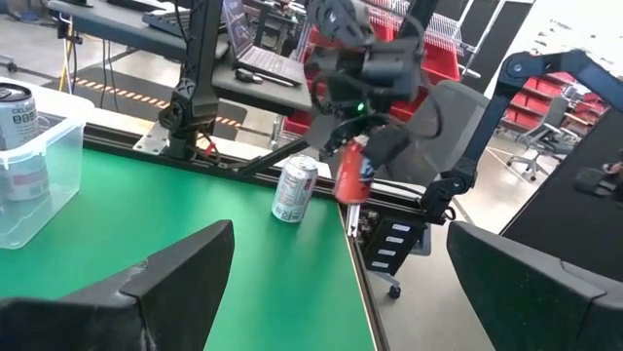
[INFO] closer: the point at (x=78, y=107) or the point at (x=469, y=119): The point at (x=78, y=107)
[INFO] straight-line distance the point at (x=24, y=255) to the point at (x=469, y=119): 143 cm
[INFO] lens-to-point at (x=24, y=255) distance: 39 cm
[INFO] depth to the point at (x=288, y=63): 145 cm
